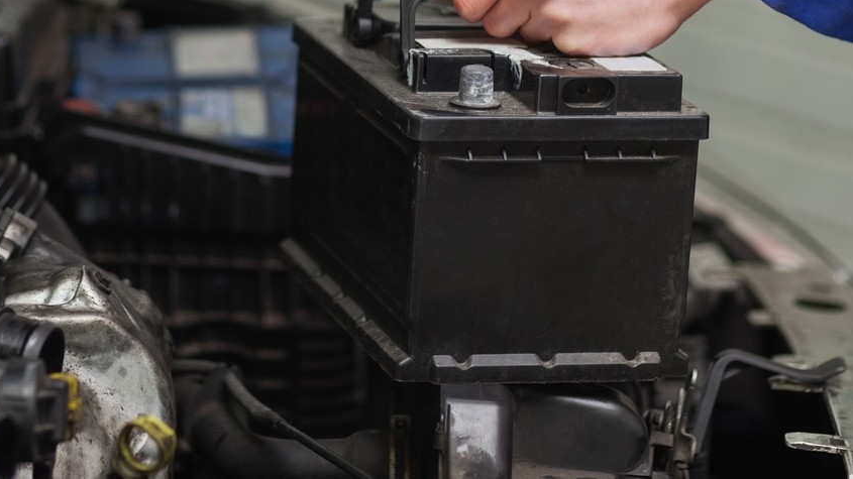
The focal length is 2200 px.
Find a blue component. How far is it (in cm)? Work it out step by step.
Position in the image: (197, 82)
Edges: (75, 68), (296, 92)
Size in the image = √((296 - 75)² + (92 - 68)²) = 222 px
Actual size ≈ 15.9 cm
Depth = focal length · actual size / size in the image = 2200 · 15.9 / 222 = 157.6 cm
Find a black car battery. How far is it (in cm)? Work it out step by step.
Position in the image: (490, 197)
Edges: (299, 71), (677, 320)
Size in the image = √((677 - 299)² + (320 - 71)²) = 453 px
Actual size ≈ 23.1 cm
Depth = focal length · actual size / size in the image = 2200 · 23.1 / 453 = 112.2 cm
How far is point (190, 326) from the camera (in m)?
1.429
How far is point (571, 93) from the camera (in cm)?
110.2
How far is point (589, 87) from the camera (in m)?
1.104
